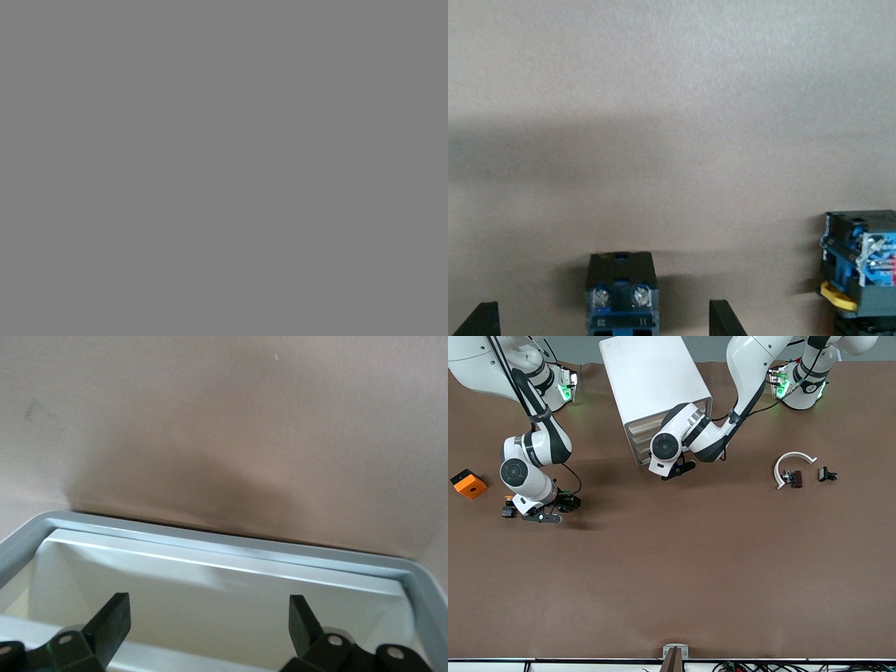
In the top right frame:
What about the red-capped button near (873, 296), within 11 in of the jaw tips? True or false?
true
